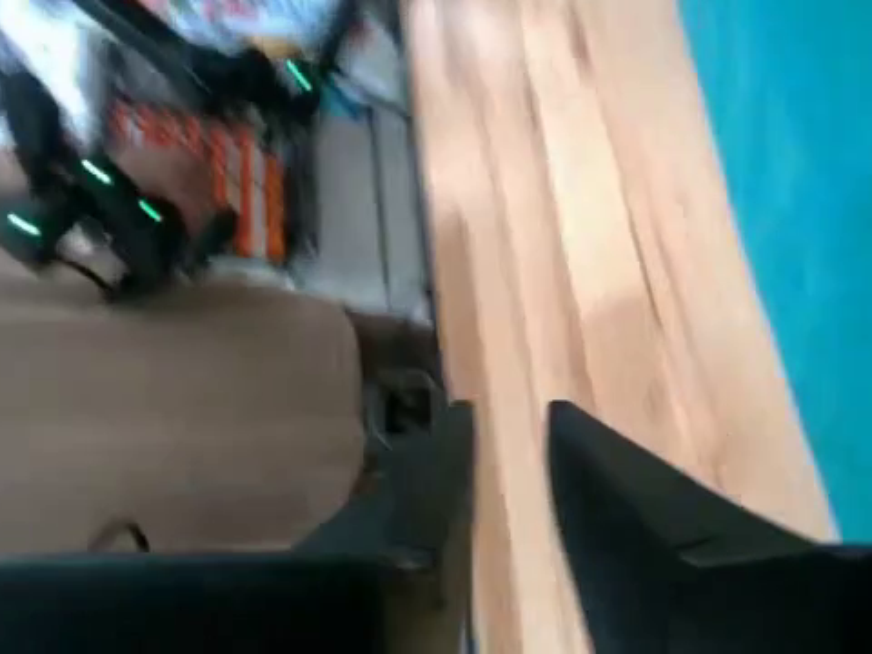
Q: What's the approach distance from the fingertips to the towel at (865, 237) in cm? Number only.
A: 7.9
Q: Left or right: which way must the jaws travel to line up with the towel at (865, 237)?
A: right
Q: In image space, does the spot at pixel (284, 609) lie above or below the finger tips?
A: below
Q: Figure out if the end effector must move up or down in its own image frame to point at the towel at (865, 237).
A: up
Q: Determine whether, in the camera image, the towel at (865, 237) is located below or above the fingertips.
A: above
